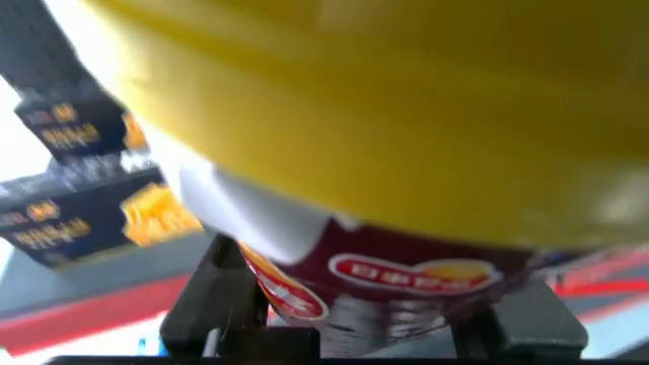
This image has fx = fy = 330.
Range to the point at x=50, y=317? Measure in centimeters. 32.2 cm, roughly.
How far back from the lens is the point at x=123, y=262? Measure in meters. Somewhere near 0.348 m.
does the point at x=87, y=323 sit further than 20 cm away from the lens Yes.
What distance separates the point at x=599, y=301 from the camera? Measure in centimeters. Its depth is about 82.9 cm.
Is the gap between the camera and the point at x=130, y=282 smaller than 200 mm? No.
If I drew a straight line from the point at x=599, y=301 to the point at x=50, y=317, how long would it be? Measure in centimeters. Estimated: 110.1 cm.
